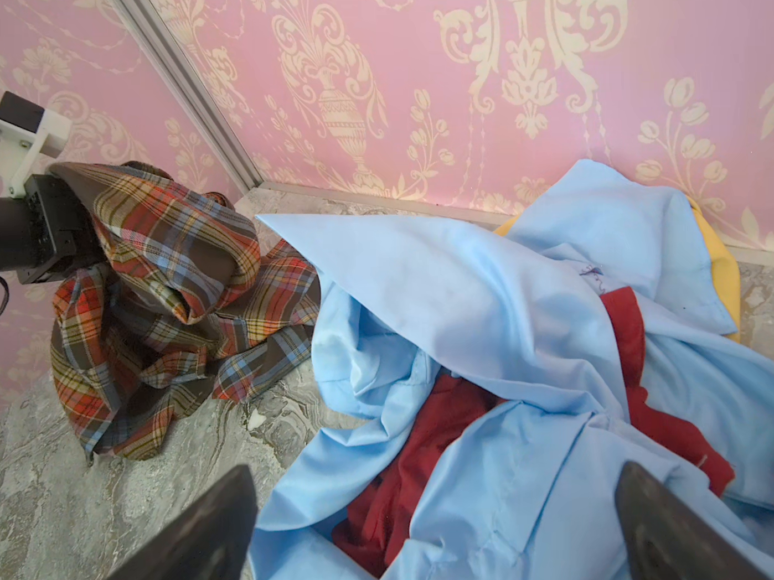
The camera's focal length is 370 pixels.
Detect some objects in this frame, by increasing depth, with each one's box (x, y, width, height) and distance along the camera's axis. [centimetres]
- dark red cloth: [332, 374, 172, 204], 23.0 cm
- dark red cloth: [601, 287, 134, 209], 23.3 cm
- yellow cloth: [495, 197, 245, 145], 31.0 cm

